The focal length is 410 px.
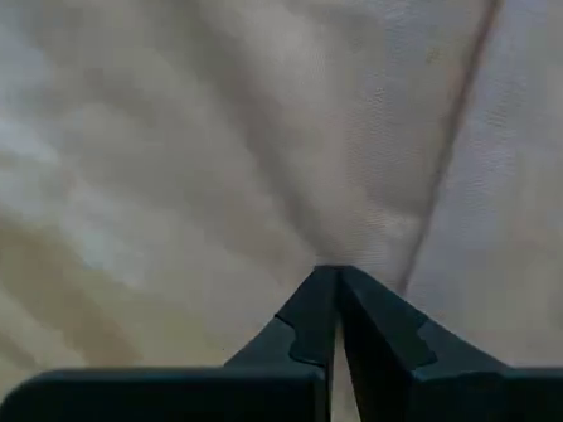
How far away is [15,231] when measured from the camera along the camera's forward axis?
0.526 ft

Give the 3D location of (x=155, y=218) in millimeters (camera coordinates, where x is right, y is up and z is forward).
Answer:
(-38, -2, 126)

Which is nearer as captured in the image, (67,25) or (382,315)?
(382,315)

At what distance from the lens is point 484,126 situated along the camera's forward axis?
0.261 feet

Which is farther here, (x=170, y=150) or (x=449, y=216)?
(x=170, y=150)

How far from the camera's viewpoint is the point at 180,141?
113 millimetres

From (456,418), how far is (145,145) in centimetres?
10.3

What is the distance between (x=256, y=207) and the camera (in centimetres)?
10.9

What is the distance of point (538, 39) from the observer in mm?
71

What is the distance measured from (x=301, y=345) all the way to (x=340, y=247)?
4.1 cm

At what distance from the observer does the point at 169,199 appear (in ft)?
0.398

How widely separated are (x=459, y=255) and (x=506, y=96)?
0.035 meters

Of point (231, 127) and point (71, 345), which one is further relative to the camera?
point (71, 345)

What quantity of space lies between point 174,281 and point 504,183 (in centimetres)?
9.8

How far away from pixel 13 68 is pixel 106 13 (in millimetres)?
44

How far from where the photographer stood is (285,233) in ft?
0.353

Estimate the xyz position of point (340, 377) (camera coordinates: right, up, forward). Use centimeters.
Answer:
(1.7, -4.7, 11.4)

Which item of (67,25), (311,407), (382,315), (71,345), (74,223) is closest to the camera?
(311,407)

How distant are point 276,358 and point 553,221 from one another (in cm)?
6.2

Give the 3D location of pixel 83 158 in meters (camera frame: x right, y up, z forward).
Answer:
(-0.061, 0.016, 0.132)

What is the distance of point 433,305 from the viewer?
0.096 metres

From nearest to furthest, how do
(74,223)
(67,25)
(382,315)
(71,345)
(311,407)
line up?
(311,407), (382,315), (67,25), (74,223), (71,345)

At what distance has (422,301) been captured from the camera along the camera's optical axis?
0.097 m
